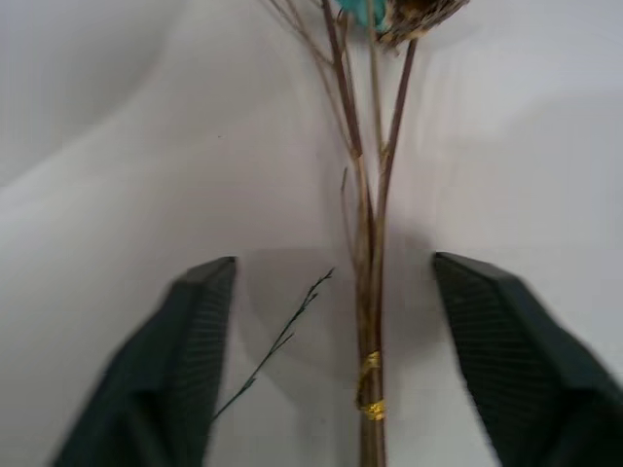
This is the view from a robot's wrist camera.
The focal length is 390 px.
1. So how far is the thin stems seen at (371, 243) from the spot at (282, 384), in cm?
4.6 cm or so.
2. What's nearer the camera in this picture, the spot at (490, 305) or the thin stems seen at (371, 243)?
Looks like the spot at (490, 305).
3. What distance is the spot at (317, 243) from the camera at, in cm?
It's 11.5 cm away.
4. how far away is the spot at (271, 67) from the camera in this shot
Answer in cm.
Roughly 12.7 cm from the viewpoint.
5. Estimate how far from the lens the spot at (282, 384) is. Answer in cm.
I'd say 10.6 cm.
